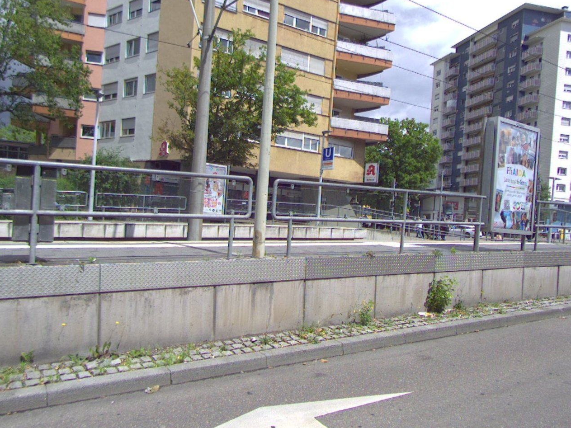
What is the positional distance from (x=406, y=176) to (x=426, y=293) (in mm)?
35839

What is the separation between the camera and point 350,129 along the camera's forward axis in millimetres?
34329

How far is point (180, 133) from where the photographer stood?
23.9m

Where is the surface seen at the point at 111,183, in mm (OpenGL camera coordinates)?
(-9451, 1597, -23577)

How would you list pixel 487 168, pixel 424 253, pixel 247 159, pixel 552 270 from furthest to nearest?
pixel 247 159 > pixel 552 270 > pixel 487 168 > pixel 424 253

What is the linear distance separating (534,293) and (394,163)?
36.8 meters

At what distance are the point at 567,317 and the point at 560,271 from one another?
211cm

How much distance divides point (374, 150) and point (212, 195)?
93.5 ft

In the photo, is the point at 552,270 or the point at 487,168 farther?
the point at 552,270

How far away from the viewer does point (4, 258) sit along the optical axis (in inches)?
151

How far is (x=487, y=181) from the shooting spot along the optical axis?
25.2ft

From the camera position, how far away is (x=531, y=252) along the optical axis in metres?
8.36

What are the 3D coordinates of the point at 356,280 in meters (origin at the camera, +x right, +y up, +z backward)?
(0.92, -0.84, -5.93)

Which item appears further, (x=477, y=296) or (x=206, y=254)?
(x=477, y=296)

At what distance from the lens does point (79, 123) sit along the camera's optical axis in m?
33.3

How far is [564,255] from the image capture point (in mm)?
9119

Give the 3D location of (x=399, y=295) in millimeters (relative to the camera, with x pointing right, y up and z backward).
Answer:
(1609, -1111, -6432)

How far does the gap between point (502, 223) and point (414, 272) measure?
2403 millimetres

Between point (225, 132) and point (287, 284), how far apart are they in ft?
64.9

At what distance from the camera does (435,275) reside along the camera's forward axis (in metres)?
6.81

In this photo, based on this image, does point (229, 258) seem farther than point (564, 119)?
No

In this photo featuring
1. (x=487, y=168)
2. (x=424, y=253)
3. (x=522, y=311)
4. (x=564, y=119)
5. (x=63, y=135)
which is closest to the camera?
(x=424, y=253)

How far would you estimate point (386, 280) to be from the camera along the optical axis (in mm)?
6268
